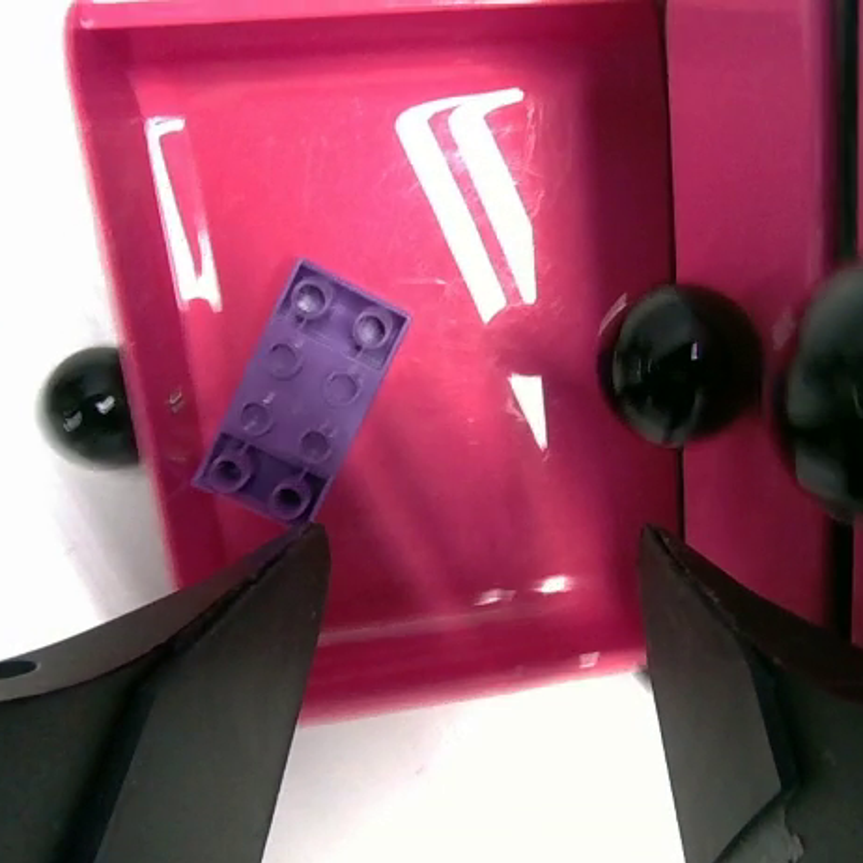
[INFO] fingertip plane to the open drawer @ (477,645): 0.010 m
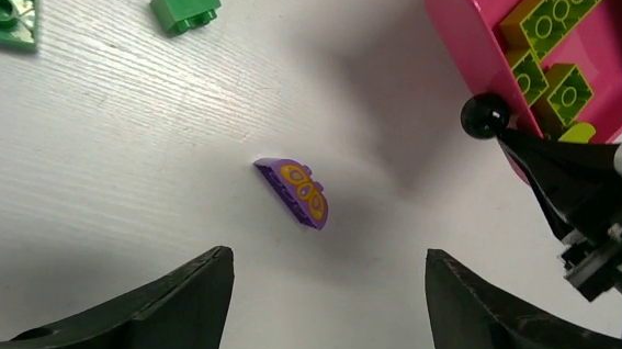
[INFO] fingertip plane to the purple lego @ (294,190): 0.122 m
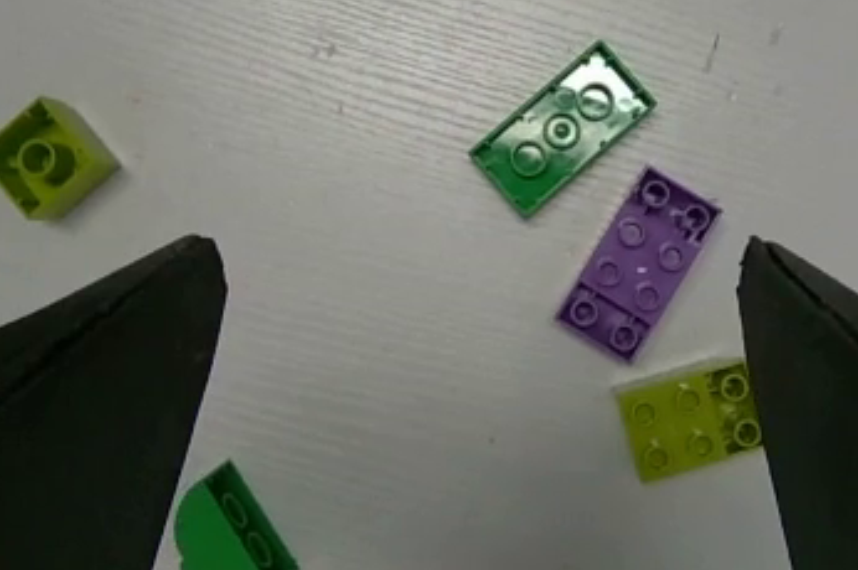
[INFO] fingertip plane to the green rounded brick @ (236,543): 0.020 m
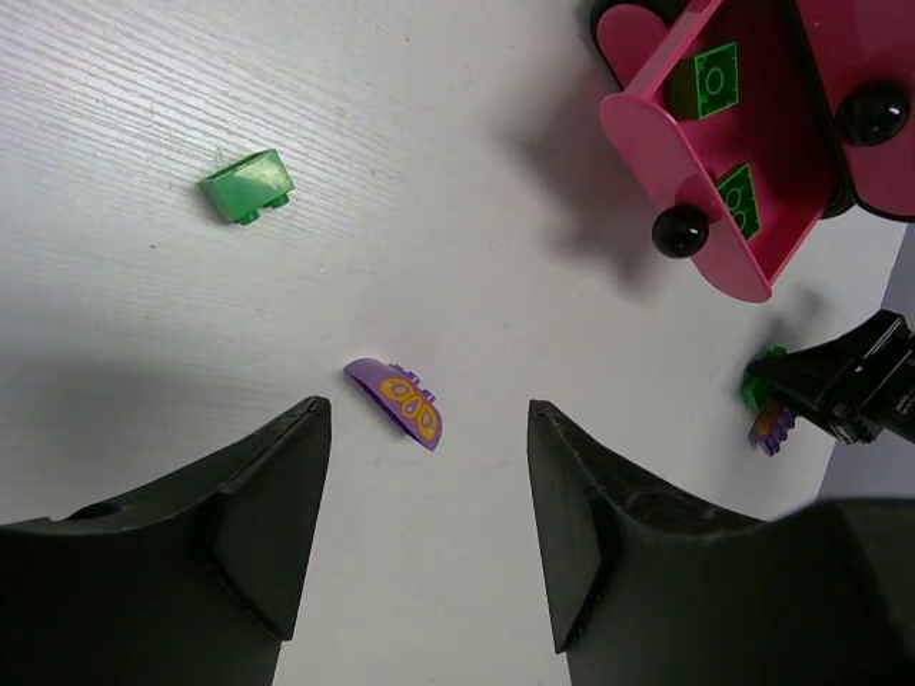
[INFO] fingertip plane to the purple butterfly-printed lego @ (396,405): 0.089 m
